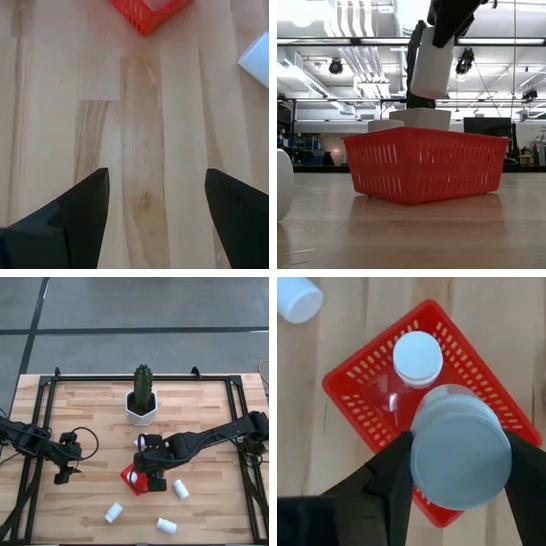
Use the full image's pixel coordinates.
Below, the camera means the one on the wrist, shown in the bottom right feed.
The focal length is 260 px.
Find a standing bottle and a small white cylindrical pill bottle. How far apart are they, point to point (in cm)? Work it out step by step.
Standing bottle: at (417, 359), depth ≈ 19.0 cm
Small white cylindrical pill bottle: at (461, 454), depth ≈ 8.9 cm
Difference across the image ≈ 5.4 cm
Depth difference = 19.0 - 8.9 = 10.1 cm
Straight-line distance = sqrt(difference across the image^2 + depth difference^2) = sqrt(5.4^2 + 10.1^2) = 11.5 cm
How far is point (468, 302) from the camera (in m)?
0.27
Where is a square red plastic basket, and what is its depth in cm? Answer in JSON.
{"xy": [356, 387], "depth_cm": 24.6}
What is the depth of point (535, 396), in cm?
27.1
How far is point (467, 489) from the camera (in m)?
0.09
